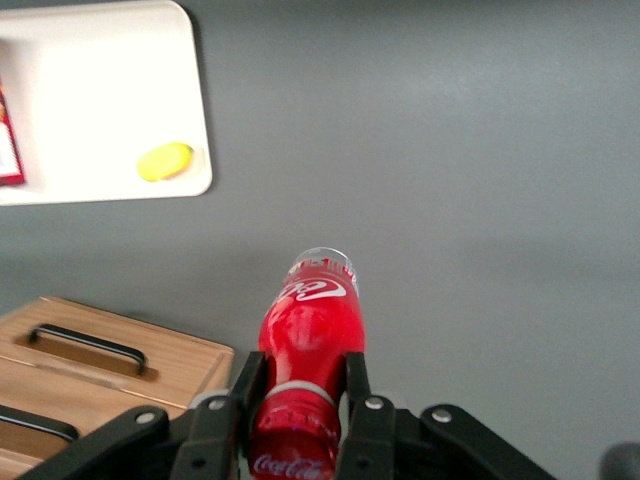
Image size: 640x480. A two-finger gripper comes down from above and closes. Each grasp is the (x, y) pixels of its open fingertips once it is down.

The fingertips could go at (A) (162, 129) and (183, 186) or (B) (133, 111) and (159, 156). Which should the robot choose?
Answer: A

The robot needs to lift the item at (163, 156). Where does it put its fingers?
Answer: [[156, 139], [177, 182]]

